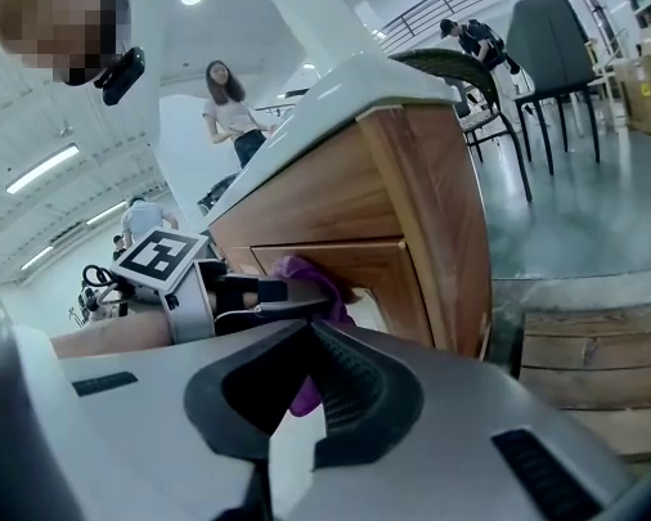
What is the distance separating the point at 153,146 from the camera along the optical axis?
2092 millimetres

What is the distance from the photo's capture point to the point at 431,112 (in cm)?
13.6

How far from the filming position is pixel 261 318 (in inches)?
5.83

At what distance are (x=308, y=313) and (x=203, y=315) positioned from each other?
8.3 centimetres

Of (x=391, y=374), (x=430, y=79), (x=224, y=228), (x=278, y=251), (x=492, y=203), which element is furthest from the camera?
(x=492, y=203)

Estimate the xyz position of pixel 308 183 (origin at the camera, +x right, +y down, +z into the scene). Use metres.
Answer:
(-0.013, -0.057, 0.136)

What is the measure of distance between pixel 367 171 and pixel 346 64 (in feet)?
0.182

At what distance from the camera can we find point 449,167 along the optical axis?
154 mm

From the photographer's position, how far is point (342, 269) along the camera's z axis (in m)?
0.169

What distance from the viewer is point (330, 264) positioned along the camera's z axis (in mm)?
179

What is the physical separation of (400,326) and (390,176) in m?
0.126

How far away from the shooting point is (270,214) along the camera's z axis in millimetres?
202

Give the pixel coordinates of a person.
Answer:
(228, 104)

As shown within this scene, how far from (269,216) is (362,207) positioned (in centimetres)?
12.4

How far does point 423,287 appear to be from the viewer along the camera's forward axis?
12.5cm

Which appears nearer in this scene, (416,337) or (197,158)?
(416,337)

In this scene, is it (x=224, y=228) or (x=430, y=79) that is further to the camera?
(x=224, y=228)

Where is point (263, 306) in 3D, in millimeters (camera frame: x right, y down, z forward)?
(-48, 37, 147)
